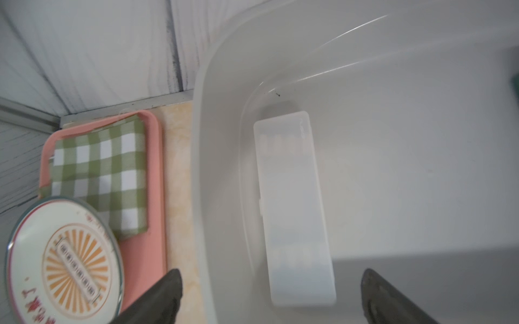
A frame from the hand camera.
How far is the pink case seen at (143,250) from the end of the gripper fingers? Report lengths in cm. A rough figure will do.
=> 23 centimeters
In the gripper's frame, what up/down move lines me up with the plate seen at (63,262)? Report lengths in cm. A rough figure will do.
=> 13 centimeters down
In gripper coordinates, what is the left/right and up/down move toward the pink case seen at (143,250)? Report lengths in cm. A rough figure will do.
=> 17 centimeters to the left, 12 centimeters down
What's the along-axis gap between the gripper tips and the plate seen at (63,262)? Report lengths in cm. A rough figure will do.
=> 11 centimeters
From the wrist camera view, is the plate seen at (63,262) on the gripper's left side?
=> yes
